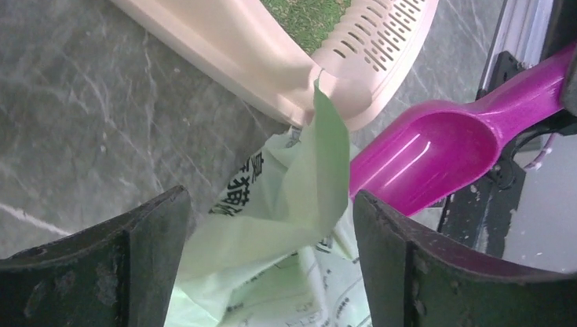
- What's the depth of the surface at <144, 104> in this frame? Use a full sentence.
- The camera sees the surface at <144, 104> at a depth of 29.0 cm.
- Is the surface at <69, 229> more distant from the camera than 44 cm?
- No.
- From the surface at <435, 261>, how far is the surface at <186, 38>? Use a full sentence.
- The vector from the surface at <435, 261> to the surface at <186, 38> has a length of 21.6 cm.
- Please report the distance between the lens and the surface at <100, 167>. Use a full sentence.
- Measured from the camera, the surface at <100, 167> is 27.1 cm away.
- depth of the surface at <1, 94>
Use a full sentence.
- The surface at <1, 94> lies at roughly 24.7 cm from the camera.
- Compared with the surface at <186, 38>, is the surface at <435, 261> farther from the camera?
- No.
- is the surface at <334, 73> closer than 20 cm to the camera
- No.
